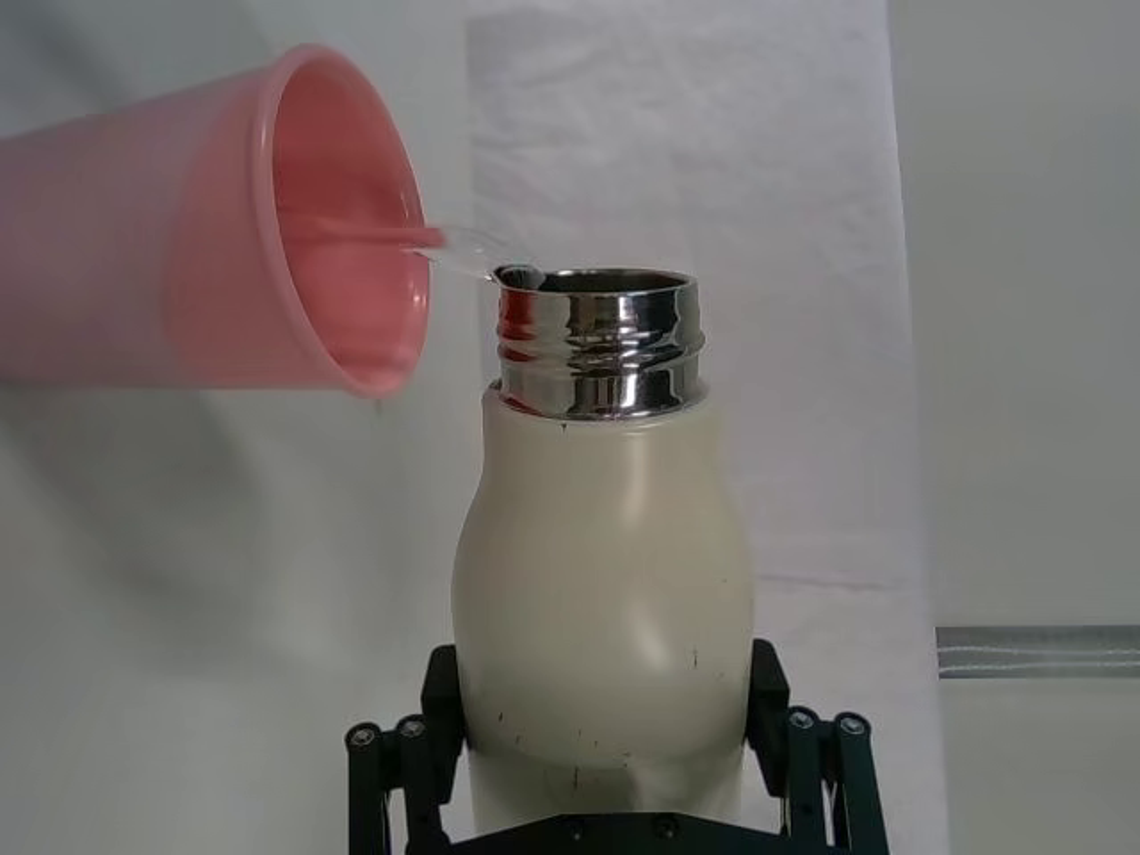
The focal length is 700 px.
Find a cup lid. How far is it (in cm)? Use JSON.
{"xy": [234, 250], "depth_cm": 11.2}
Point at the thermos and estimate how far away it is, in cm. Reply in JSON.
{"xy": [601, 590], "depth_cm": 13.5}
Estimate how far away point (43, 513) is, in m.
0.158
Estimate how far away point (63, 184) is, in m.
0.122
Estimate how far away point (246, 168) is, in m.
0.110
